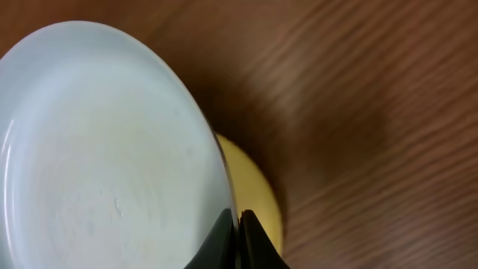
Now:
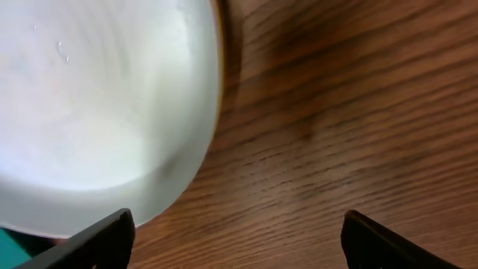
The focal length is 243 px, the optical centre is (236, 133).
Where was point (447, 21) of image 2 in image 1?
[380, 171]
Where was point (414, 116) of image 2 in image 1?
[388, 219]
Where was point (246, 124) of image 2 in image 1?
[294, 236]
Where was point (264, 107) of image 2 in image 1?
[302, 226]
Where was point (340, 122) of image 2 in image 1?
[347, 228]
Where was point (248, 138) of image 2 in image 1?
[297, 245]
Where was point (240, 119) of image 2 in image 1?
[290, 234]
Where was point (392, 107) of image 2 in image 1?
[373, 215]
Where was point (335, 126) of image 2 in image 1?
[345, 231]
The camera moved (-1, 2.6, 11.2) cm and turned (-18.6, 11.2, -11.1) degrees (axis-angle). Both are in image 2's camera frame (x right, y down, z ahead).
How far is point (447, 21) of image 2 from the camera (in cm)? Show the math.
Match in image 1: (380, 171)
Lens distortion: small
With the camera's turn undone = (380, 171) rotated by (18.6, -11.2, 11.1) degrees = (319, 112)
Parallax in x = 319 - 447 = -128 px
Pixels from centre = 319 - 236 = 83 px
Depth = (focal length * move right - pixels from centre * move ahead) / parallax = (243 * (-1) - 83 * 11.2) / (-128) = (-243 - 929.6) / (-128) = -1172.6 / (-128) = 9.2 cm
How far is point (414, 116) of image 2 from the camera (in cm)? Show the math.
Match in image 1: (388, 219)
Lens distortion: small
With the camera's turn undone = (388, 219) rotated by (18.6, -11.2, 11.1) degrees = (312, 152)
Parallax in x = 312 - 414 = -102 px
Pixels from centre = 312 - 236 = 76 px
Depth = (focal length * move right - pixels from centre * move ahead) / parallax = (243 * (-1) - 76 * 11.2) / (-102) = (-243 - 851.2) / (-102) = -1094.2 / (-102) = 10.7 cm
